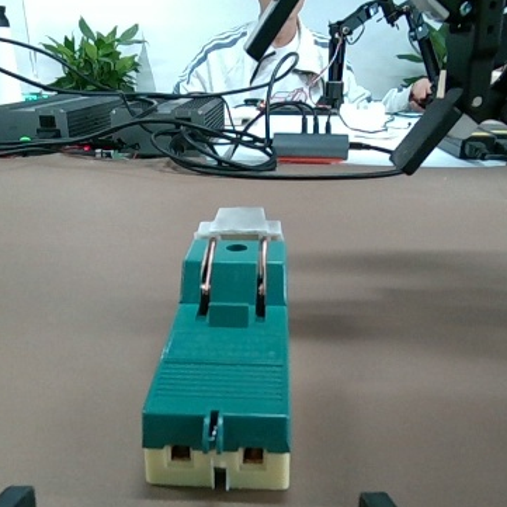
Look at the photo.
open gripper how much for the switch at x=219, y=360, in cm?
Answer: Looks like 4.3 centimeters.
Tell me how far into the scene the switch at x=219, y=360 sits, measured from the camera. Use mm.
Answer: It's about 180 millimeters away.
